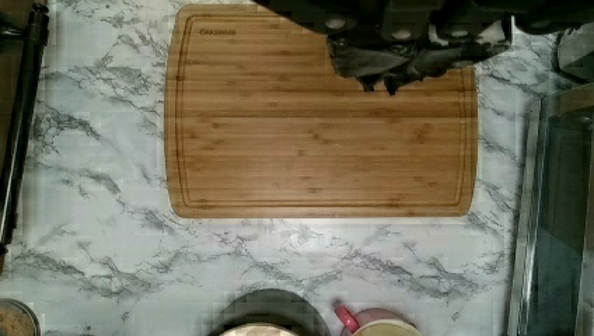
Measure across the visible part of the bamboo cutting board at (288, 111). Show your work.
Physical size ≈ 42.0 cm
Edge pixels: (164, 111), (477, 111)
Size in the image = 477 - 164 = 313 px
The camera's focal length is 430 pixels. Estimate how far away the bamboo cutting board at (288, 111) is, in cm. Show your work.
Distance from the camera = focal length × physical size / size in the image = 430 × 42.0 / 313 = 57.7 cm
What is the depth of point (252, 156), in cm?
57.4
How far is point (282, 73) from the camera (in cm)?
58.9
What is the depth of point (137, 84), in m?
0.601
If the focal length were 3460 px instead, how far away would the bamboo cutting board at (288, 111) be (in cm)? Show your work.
Distance from the camera = focal length × physical size / size in the image = 3460 × 42.0 / 313 = 464.3 cm
